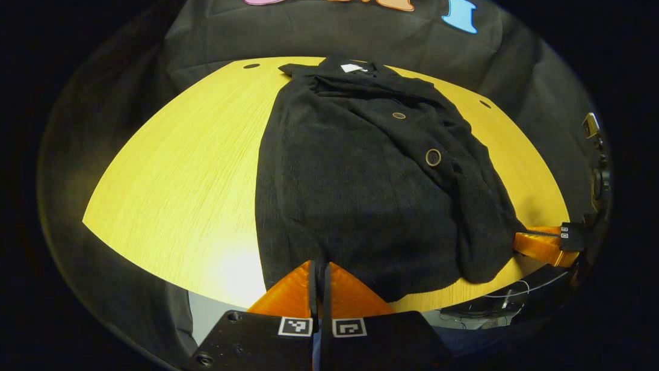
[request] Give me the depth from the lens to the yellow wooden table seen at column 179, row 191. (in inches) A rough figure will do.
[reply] Its depth is about 7in.
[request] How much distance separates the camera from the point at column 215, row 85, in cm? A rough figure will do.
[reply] 35cm.
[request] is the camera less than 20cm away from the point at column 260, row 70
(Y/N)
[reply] N
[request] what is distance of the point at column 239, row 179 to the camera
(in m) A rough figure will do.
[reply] Estimated at 0.18m.
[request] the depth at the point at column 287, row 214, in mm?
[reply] Around 155mm.
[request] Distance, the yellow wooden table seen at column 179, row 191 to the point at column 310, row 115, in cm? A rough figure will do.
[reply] I'd say 20cm.
